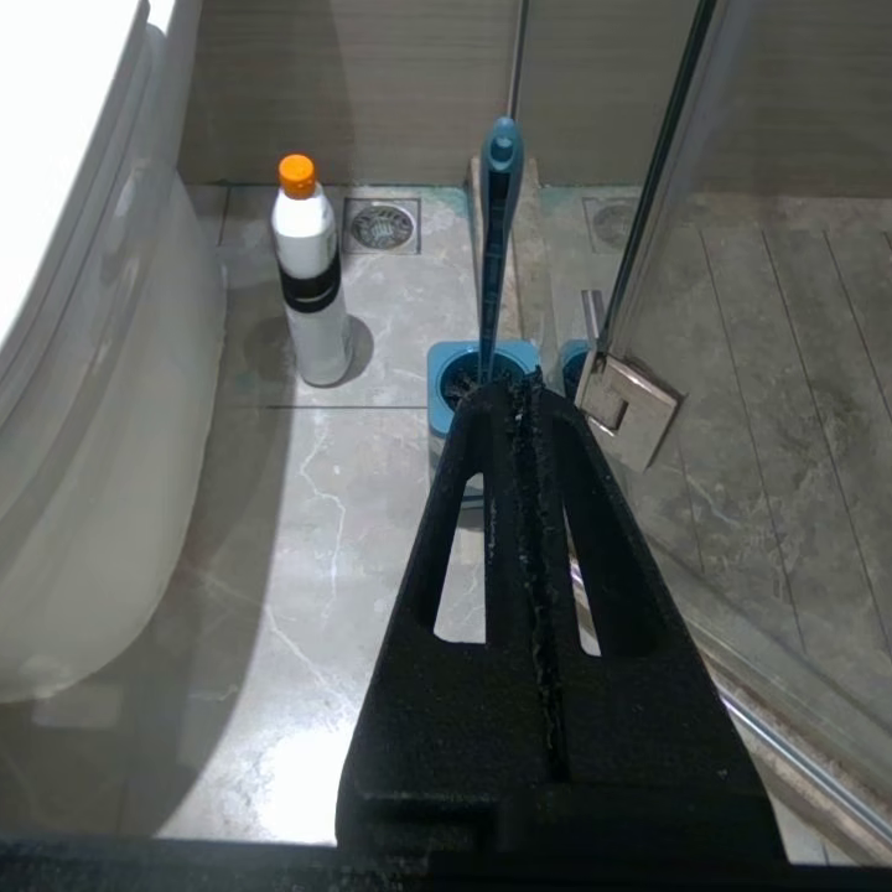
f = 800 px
Q1. Work out how far the bottle at (304, 214) is from the camera's viewpoint. (in centimeters) Reply in plain English.
A1. The estimated depth of the bottle at (304, 214) from the camera is 66.5 cm.

Q2. 3.6 cm wide hole, the bottle at (304, 214) pass or not
A2. No.

